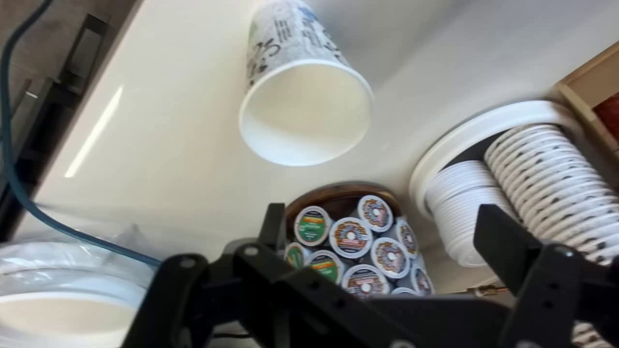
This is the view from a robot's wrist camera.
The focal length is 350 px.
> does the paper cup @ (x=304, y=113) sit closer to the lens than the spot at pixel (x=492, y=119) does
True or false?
True.
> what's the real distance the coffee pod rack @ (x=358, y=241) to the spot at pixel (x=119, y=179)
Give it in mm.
Approx. 277 millimeters.
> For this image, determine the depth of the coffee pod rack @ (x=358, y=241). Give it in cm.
Approx. 41.4 centimeters.
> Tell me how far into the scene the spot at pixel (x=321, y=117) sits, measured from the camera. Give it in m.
Approx. 0.263 meters.
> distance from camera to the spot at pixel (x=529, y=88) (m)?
Approx. 0.407 meters.
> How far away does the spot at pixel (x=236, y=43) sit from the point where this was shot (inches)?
Approx. 11.7 inches.
